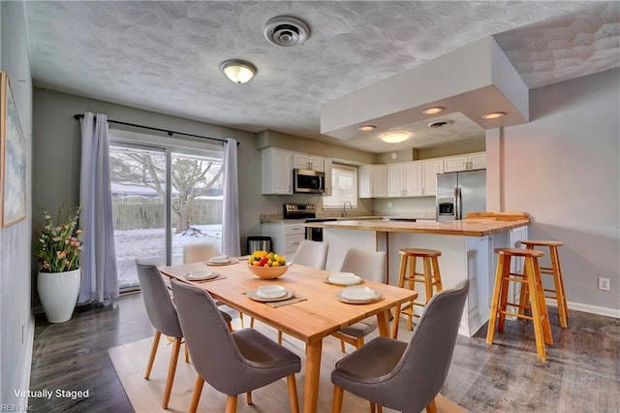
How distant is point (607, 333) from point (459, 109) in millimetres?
2348

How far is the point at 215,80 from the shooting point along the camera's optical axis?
9.91ft

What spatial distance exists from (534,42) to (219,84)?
2.91 meters

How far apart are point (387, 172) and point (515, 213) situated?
347 cm

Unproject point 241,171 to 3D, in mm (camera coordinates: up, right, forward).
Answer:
(604, -1167, 4926)

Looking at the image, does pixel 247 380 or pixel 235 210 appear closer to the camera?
pixel 247 380

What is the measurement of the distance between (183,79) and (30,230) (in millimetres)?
2082

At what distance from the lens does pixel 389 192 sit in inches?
261

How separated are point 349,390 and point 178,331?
105 centimetres

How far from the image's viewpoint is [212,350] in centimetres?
113

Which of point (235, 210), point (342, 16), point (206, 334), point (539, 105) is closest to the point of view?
point (206, 334)

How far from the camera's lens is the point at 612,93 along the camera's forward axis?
9.63 feet

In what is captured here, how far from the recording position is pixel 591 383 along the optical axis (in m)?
1.82

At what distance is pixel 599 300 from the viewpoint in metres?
3.00

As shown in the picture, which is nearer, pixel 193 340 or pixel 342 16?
pixel 193 340

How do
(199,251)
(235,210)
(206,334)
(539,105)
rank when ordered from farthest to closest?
(235,210)
(539,105)
(199,251)
(206,334)

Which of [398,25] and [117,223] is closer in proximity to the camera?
[398,25]

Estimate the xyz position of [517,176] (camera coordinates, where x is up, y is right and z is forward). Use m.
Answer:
(0.36, 2.50, 3.46)

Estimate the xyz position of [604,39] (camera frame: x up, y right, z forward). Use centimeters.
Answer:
(137, 242, 237)

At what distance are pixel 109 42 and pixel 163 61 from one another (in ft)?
1.34

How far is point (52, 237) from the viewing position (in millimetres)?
2932

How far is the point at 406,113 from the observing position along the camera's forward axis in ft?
8.90

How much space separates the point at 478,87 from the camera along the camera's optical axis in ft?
7.09
